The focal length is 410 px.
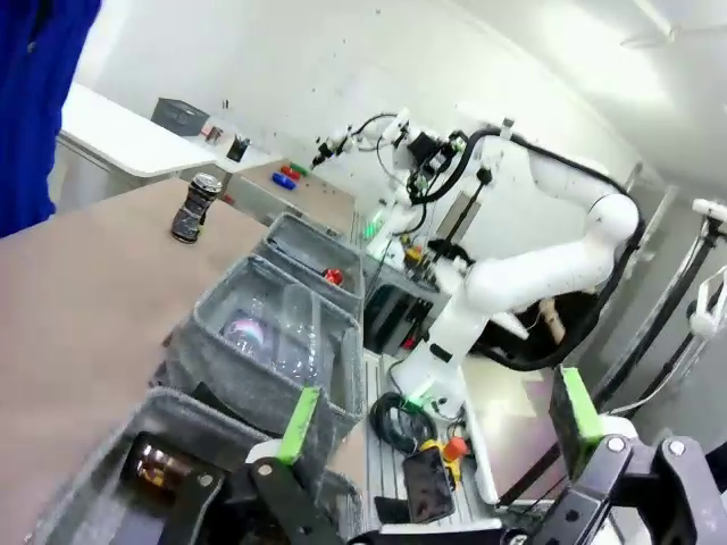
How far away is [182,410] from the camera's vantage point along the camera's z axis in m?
0.337

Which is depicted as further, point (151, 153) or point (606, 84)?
point (606, 84)

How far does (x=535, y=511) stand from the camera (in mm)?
702

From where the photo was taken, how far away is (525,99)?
2827 mm

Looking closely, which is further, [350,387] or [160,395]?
[350,387]

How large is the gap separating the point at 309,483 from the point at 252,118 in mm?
3156

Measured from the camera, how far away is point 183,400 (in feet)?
1.092

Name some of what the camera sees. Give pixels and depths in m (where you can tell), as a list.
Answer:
- dark can [199,207]: 0.724 m
- red can [332,276]

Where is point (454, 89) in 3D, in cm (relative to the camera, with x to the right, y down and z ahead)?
(68.9, -142.7, 283.1)

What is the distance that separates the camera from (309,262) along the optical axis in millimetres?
981

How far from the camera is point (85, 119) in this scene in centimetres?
103.5

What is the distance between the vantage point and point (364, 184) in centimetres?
300.1

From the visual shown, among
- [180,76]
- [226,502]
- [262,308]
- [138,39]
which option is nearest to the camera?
[226,502]

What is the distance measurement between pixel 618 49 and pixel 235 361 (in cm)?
257.3

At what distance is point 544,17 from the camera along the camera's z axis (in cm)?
202.0

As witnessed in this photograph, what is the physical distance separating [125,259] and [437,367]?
0.694 metres

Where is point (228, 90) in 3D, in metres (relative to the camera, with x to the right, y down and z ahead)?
(-1.004, -1.406, 2.746)

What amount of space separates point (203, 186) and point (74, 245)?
261 millimetres
